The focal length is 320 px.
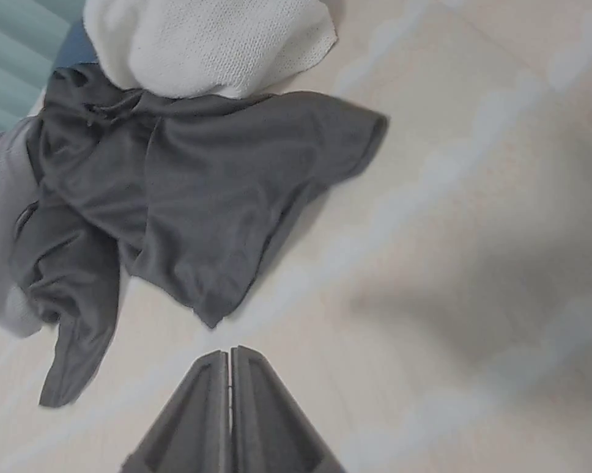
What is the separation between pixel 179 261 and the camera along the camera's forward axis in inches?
6.75

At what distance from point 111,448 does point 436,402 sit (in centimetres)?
21.0

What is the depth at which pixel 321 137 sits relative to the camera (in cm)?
14.6

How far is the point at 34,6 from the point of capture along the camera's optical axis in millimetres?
762

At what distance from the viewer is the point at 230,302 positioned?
157 millimetres

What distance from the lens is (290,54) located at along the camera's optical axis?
17.2 centimetres

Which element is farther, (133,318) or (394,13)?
(133,318)

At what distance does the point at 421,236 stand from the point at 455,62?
86mm

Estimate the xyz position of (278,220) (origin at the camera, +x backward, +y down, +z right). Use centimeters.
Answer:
(-14.6, -0.7, -0.8)

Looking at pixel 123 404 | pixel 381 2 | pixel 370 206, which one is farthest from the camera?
pixel 123 404

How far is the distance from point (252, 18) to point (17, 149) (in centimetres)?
23.4

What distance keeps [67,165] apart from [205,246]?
15.3cm

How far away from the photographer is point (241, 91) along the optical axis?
174 millimetres

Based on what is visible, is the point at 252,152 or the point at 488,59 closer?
the point at 488,59

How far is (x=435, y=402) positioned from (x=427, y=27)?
0.17m

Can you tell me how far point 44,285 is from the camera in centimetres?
19.2

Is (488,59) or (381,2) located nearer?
(488,59)

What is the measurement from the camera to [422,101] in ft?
0.46

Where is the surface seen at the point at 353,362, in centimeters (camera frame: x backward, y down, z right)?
(-12.8, 5.0, 2.4)

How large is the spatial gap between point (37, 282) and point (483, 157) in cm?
28.9

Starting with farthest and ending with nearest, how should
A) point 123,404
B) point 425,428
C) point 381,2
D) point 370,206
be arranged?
point 123,404 → point 381,2 → point 370,206 → point 425,428

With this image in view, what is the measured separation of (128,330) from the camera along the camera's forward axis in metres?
0.20

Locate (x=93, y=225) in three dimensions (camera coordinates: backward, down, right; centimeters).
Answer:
(-20.9, -0.5, -15.2)
